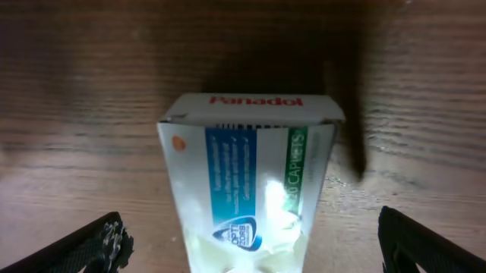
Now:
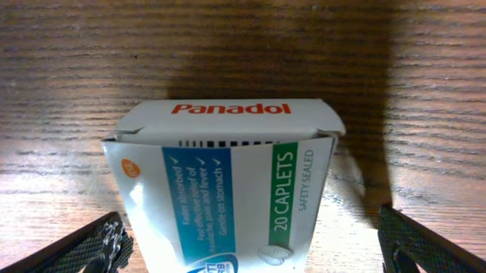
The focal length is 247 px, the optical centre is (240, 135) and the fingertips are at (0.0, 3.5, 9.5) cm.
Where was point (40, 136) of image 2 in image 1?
[95, 120]
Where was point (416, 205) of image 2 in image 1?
[409, 190]
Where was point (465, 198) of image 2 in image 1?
[451, 185]
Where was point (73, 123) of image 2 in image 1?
[122, 110]
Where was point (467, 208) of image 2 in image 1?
[453, 194]
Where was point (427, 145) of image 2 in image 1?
[418, 137]
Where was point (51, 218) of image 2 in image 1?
[95, 191]
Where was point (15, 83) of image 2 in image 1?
[80, 77]
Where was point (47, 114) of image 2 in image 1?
[103, 102]
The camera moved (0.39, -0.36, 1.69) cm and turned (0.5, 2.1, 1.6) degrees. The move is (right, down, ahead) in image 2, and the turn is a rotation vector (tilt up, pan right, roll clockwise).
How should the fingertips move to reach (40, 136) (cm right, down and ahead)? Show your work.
In image 1: (95, 120)
Lens distortion: small
Corrected for the turn = (95, 120) rotated by (-0.5, -2.1, -1.6) degrees = (82, 126)
Shift in x = 82 − 40 = 42 px
Pixels from centre = 82 − 240 = -158 px
Depth = (focal length × move right − pixels from centre × move ahead) / shift = (247 × 0.39 − (-158) × 1.69) / 42 = (96.33 − (-267.02)) / 42 = 363.35 / 42 = 8.7 cm
Right of the camera = (x − centre x) × depth / focal length = (40 − 240) × 8.7 / 247 = -7.0 cm
Down from the camera = (y − centre y) × depth / focal length = (136 − 135) × 8.7 / 247 = 0.0 cm
From the fingertips = (right, down, depth) − fingertips = (-7.0, 0.0, 8.7) − (0.0, 3.5, 9.5) = (-7.0, -3.5, -0.8) cm
Would closing now pinch that exact spot? no
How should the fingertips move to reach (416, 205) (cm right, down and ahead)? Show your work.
In image 1: (409, 190)
Lens distortion: small
Corrected for the turn = (409, 190) rotated by (-0.5, -2.1, -1.6) degrees = (398, 186)
Shift in y = 186 − 205 = -19 px
Pixels from centre = 186 − 135 = 51 px
Depth = (focal length × move down − pixels from centre × move ahead) / shift = (247 × (-0.36) − 51 × 1.69) / (-19) = (-88.92 − 86.19) / (-19) = -175.11 / (-19) = 9.2 cm
Right of the camera = (x − centre x) × depth / focal length = (416 − 240) × 9.2 / 247 = 6.6 cm
Down from the camera = (y − centre y) × depth / focal length = (205 − 135) × 9.2 / 247 = 2.6 cm
From the fingertips = (right, down, depth) − fingertips = (6.6, 2.6, 9.2) − (0.0, 3.5, 9.5) = (6.6, -0.9, -0.3) cm
Would closing now pinch that exact spot? no
